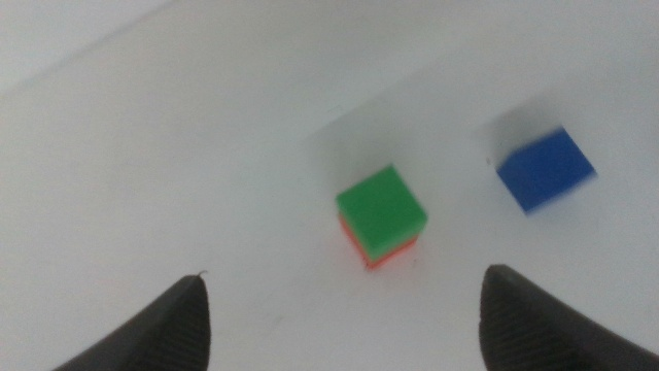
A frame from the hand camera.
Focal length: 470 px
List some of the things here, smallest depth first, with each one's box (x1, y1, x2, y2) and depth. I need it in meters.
green cube: [337, 165, 427, 268], 0.330 m
blue cube: [497, 128, 595, 213], 0.389 m

